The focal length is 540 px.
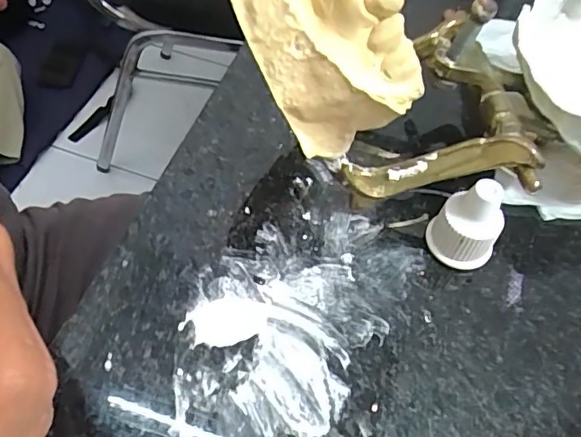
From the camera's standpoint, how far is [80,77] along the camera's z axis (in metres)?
1.402

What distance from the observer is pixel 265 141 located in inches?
7.33

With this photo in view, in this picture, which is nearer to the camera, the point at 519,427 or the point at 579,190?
the point at 519,427

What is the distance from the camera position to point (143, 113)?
1.342 meters

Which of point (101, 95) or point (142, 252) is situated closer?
point (142, 252)

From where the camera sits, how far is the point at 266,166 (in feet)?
0.592

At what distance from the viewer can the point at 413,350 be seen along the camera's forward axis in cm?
14.5

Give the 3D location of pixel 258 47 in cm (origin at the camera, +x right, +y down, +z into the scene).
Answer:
(-0.7, -3.8, 12.0)

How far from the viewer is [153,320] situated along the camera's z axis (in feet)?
0.476

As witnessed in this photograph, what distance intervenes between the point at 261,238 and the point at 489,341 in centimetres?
7.1

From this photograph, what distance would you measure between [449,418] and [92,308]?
0.098 m

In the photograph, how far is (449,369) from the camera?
0.143 metres

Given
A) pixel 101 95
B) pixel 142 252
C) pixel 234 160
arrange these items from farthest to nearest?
pixel 101 95
pixel 234 160
pixel 142 252

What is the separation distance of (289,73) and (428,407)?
0.295ft

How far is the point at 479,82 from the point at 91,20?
1446 mm

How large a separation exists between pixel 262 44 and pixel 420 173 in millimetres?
62

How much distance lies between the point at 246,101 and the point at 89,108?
1219 mm

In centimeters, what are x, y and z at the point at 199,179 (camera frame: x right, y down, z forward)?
(-3.0, -1.3, 17.4)

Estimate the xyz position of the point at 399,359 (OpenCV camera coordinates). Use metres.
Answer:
(0.029, 0.038, 0.144)

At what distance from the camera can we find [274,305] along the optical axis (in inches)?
5.92

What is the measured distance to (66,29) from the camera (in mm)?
1405

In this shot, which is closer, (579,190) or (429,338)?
(429,338)

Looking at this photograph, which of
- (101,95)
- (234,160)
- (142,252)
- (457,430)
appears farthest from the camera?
(101,95)
